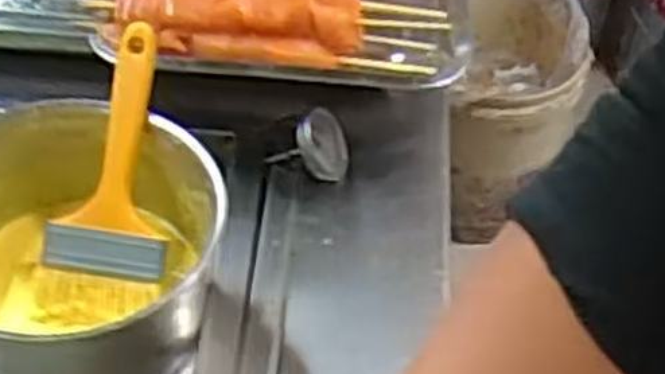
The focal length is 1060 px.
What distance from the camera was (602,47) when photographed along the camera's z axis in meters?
2.36

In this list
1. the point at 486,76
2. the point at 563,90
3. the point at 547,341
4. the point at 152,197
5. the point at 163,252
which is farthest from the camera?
the point at 486,76

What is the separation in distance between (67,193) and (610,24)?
71.94 inches

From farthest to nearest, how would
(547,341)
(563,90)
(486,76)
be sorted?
(486,76)
(563,90)
(547,341)

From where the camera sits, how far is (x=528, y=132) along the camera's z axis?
1857 millimetres

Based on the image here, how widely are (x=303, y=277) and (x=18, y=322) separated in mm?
211

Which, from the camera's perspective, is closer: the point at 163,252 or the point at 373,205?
the point at 163,252

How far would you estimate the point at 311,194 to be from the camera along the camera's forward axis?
30.69 inches

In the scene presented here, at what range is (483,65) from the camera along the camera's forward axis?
6.761ft

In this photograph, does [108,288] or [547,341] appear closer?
[547,341]

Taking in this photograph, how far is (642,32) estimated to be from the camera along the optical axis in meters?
2.27

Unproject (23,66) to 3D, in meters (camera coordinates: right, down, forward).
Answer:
(-0.256, -0.100, 0.889)

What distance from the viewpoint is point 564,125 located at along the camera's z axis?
1852 millimetres

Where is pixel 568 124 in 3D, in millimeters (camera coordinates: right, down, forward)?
(421, -111, 1863)

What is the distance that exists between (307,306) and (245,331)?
2.10 inches

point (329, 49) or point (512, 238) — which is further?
point (329, 49)

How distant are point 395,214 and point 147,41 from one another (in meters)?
0.23

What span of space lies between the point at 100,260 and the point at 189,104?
20.3 cm

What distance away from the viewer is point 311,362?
31.86 inches

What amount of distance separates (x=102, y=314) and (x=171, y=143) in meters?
0.12

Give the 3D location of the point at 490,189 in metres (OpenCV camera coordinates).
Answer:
(0.296, 0.004, 1.969)

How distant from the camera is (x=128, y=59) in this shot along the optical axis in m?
0.70

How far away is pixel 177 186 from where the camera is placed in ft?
2.31
